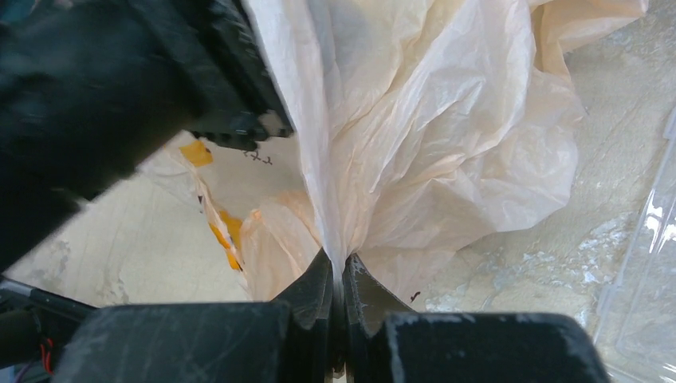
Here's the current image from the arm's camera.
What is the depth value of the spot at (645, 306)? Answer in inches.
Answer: ~8.4 inches
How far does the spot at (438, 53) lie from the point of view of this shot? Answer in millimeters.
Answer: ~146 millimeters
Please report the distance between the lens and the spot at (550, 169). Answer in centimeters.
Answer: ~18.5 centimeters
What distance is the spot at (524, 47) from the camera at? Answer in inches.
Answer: ~6.0 inches
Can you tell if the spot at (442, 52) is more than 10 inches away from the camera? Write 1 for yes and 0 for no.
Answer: 0
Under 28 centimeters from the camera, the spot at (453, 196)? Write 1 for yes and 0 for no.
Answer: 1
